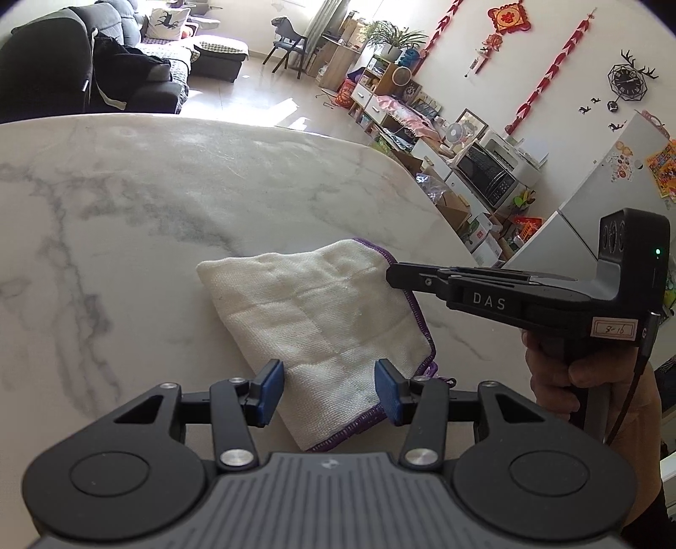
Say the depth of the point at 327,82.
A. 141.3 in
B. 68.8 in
A
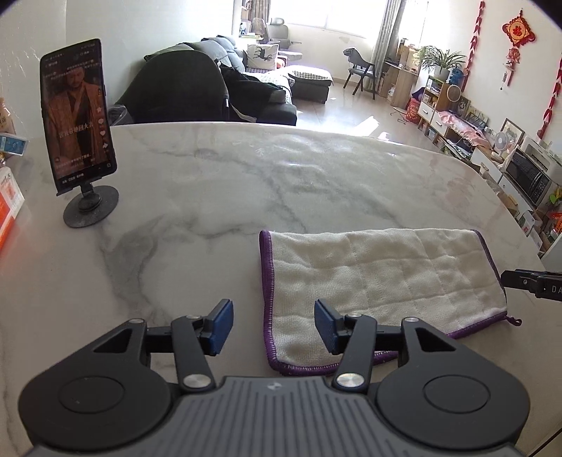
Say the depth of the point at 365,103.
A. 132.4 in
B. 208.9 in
A
